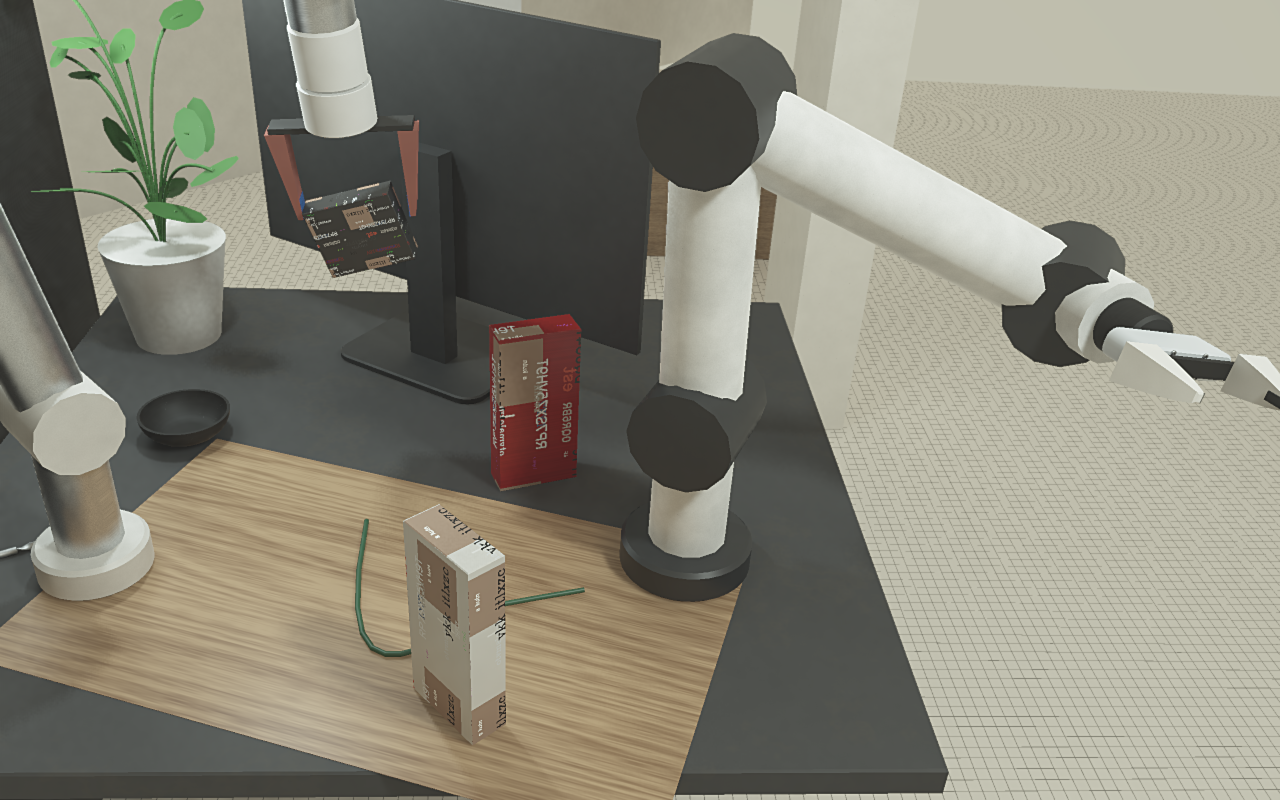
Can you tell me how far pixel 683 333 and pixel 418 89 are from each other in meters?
0.525

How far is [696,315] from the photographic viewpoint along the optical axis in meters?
0.940

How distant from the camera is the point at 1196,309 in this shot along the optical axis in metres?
3.345

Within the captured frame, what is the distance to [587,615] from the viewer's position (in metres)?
1.044

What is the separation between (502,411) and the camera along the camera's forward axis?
1151 millimetres

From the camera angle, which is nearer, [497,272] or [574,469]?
[574,469]

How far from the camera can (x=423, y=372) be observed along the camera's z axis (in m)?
1.389

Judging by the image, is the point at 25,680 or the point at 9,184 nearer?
the point at 25,680

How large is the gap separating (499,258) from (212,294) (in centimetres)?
37.7

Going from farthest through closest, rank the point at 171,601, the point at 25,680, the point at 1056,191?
the point at 1056,191
the point at 171,601
the point at 25,680

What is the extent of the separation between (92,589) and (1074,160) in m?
4.292

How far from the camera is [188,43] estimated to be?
137.83 inches

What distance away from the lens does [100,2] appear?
3249 mm

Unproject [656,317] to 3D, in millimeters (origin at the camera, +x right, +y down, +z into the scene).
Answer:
(23, -116, 1577)

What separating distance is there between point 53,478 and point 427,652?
369 millimetres

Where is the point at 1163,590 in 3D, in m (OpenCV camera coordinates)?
(1.030, 0.375, 2.207)

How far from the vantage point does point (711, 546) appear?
1.072m
